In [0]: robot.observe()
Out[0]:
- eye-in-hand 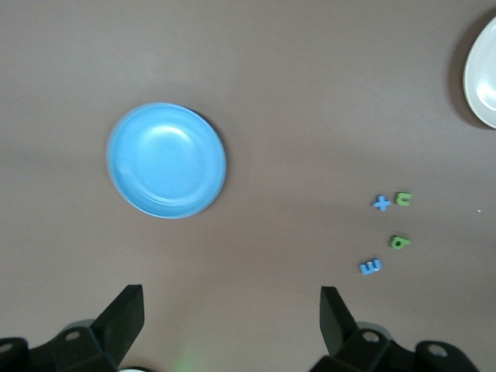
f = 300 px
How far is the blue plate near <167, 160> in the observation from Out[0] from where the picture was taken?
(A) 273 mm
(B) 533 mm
B

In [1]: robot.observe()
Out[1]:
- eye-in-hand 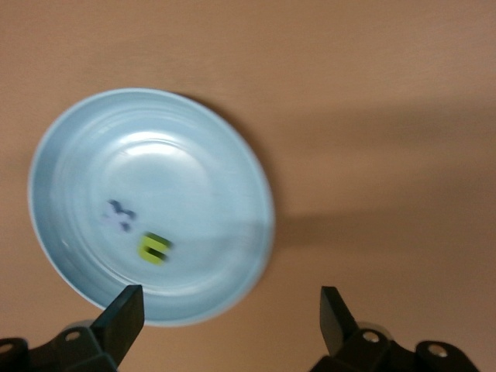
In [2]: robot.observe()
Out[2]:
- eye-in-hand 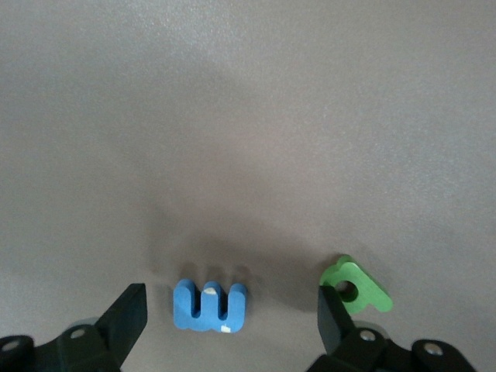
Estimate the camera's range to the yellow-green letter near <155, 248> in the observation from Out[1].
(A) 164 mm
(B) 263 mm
B

